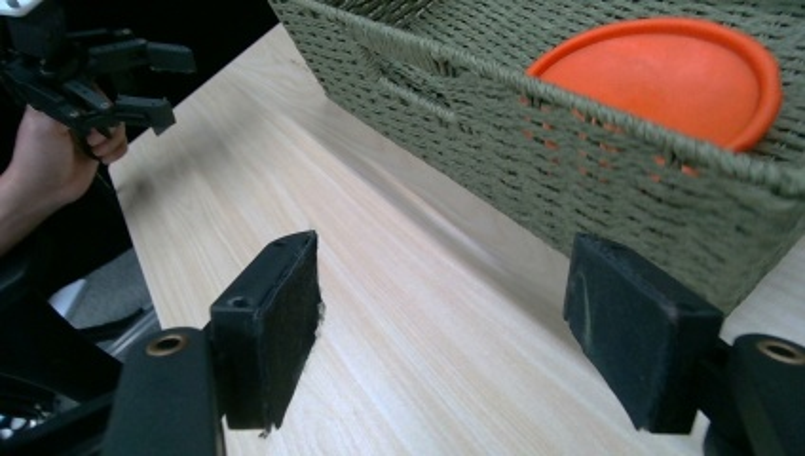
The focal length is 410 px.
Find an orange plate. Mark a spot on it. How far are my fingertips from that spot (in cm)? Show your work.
Where the fingertips would meet: at (434, 252), depth ≈ 11.2 cm
Orange plate: at (682, 71), depth ≈ 26.2 cm
Forward = object depth - fingertip depth = 26.2 - 11.2 = 15.0 cm
Right of the fingertips ≈ 17.1 cm
Down from the fingertips ≈ -10.7 cm
Straight-line distance = sqrt(forward^2 + right^2 + down^2) = sqrt(15.0^2 + 17.1^2 + (-10.7)^2) = 25.1 cm
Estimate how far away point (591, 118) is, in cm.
14.8
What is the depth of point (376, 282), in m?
0.28
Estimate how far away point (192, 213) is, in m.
0.41
